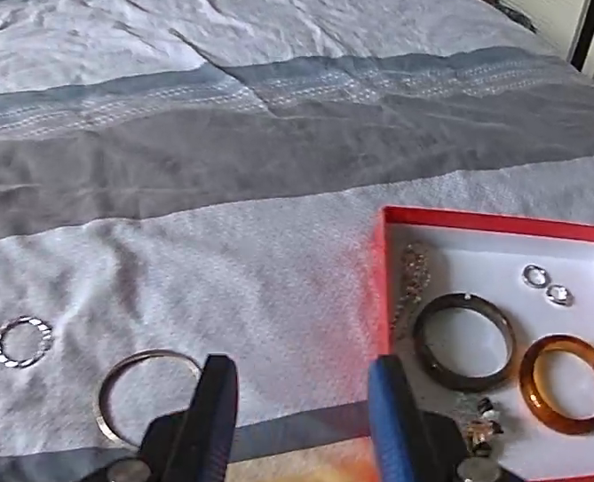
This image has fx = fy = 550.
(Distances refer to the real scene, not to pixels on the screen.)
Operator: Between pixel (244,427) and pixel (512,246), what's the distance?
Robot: 25.1 centimeters
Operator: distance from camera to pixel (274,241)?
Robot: 40.9 centimeters
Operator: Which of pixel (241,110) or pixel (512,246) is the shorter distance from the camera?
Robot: pixel (512,246)
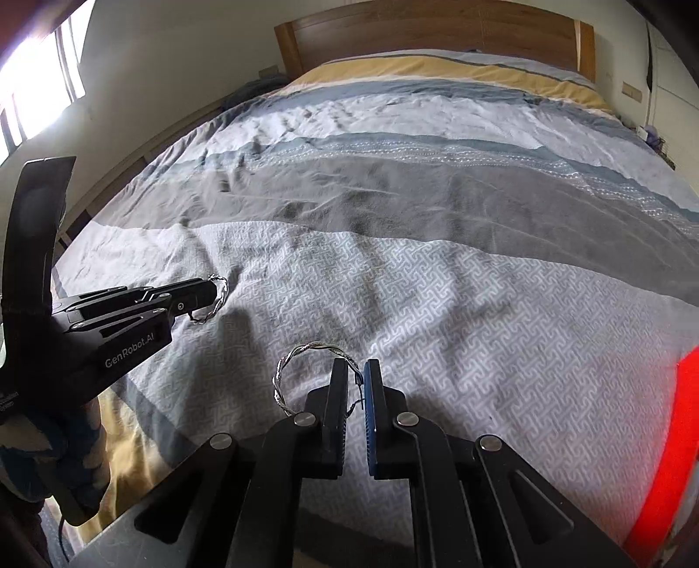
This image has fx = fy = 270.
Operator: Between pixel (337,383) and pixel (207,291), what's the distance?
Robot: 12.4 centimeters
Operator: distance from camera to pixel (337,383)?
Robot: 10.0 centimeters
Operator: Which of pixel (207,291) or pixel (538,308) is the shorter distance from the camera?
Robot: pixel (538,308)
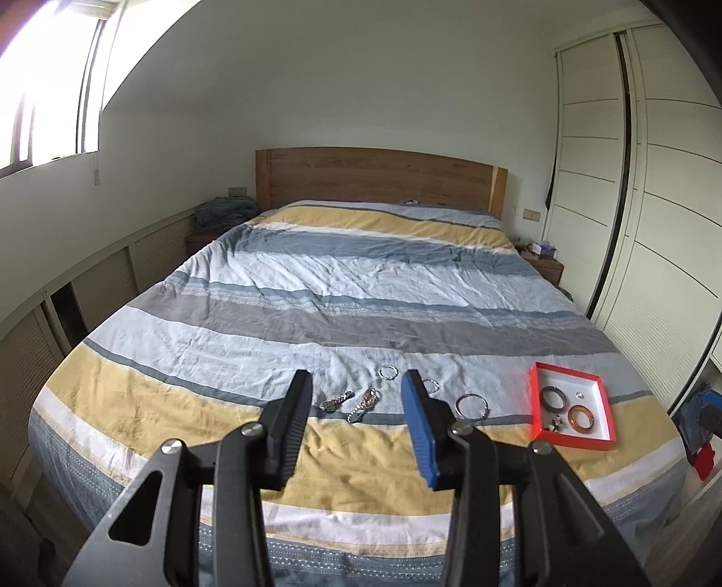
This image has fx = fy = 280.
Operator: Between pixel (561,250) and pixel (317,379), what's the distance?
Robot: 213.2 centimeters
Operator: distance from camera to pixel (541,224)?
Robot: 192.5 centimeters
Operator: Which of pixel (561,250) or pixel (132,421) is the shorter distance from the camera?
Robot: pixel (132,421)
